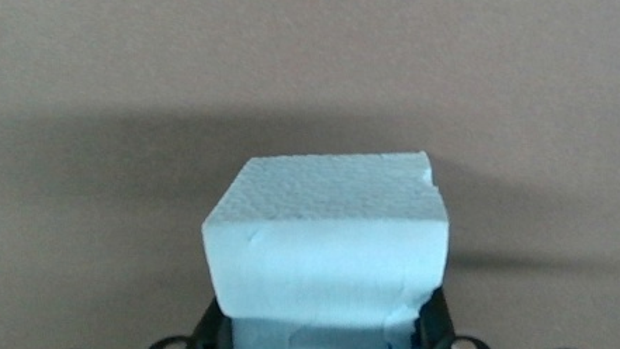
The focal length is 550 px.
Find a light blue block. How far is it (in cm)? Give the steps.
Position in the image: (326, 245)
Edges: (223, 307), (424, 301)
Apparent size = √((424 - 223)² + (307 - 301)²) = 201 px
Physical size ≈ 4.8 cm
Distance = focal length × physical size / apparent size = 550 × 4.8 / 201 = 13.1 cm
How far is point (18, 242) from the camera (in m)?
0.191
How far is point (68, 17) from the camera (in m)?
0.178
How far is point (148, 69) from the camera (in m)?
0.180
